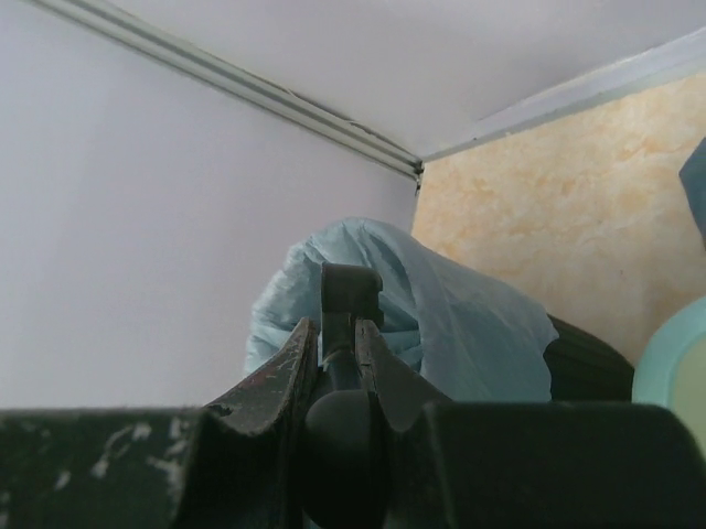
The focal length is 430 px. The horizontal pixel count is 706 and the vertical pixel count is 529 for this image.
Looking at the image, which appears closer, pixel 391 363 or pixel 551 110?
pixel 391 363

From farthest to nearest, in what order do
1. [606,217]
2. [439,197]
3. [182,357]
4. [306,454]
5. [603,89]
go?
[439,197] > [182,357] > [603,89] > [606,217] > [306,454]

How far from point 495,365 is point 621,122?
350 mm

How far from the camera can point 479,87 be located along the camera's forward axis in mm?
540

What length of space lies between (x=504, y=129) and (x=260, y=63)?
1.109 feet

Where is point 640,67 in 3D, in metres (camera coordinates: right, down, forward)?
(0.289, -0.202, 0.430)

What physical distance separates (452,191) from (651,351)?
0.447 metres

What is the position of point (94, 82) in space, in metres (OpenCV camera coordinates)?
(-0.315, -0.227, 0.520)

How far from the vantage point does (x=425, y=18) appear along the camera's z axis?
1.463ft

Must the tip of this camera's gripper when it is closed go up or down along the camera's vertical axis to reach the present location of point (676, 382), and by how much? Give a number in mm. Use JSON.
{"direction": "down", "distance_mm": 33}

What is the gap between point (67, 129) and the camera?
0.505 meters

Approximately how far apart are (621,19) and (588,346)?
0.314 metres

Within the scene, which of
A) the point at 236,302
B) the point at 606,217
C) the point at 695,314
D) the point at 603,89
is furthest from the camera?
the point at 236,302

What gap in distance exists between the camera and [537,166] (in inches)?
19.98

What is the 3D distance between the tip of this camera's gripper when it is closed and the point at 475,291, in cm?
11.5

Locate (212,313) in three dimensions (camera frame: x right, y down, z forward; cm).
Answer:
(-19.2, 6.2, 59.0)

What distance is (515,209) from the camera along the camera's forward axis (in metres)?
0.518

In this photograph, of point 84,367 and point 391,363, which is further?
point 84,367

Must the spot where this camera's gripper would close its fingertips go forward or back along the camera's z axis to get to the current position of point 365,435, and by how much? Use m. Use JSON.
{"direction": "back", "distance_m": 0.073}

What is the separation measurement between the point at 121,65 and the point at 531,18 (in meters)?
0.479

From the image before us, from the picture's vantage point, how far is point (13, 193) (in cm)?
47.7

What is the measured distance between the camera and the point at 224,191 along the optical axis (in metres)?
0.602

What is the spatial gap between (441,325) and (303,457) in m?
0.142

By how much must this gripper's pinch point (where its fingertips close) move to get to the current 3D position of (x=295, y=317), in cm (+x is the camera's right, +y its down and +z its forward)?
(-4.6, 2.2, 22.0)

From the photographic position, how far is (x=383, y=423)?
0.066 meters

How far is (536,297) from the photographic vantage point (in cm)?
46.4

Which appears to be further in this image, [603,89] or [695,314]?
[603,89]
